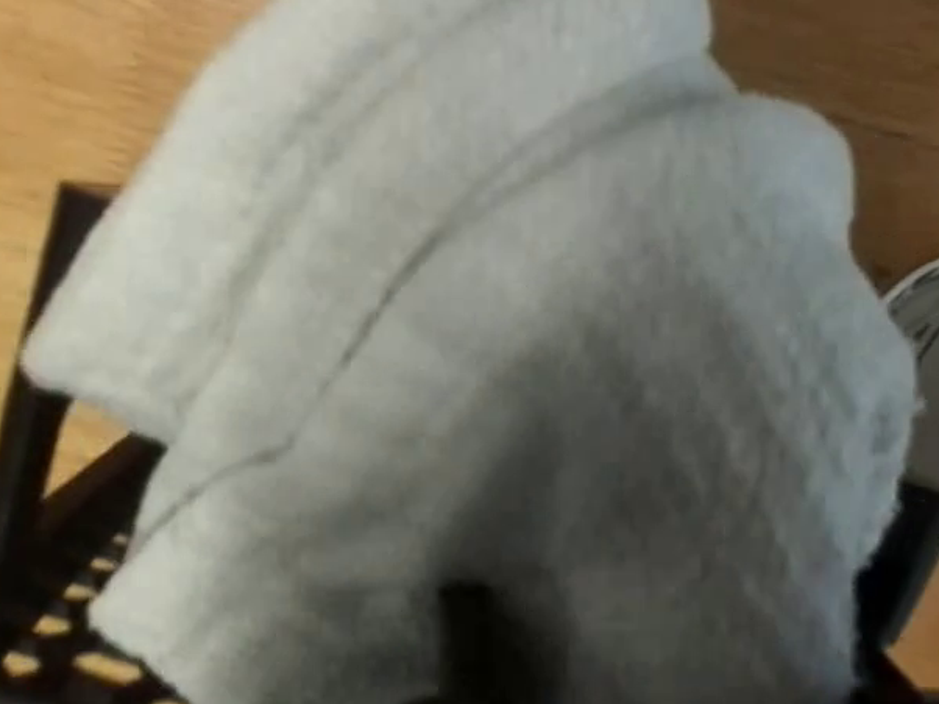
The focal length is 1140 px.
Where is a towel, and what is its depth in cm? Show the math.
Location: (464, 298)
Opposite edges: (123, 193), (887, 517)
Size in pixels = sqrt((887 - 123)^2 + (517 - 193)^2) = 830 px
True size ≈ 10.0 cm
Depth = focal length * true size / size in pixels = 1140 * 10.0 / 830 = 13.7 cm
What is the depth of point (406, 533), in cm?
14.3
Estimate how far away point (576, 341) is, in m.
0.13
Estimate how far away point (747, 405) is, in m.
0.13
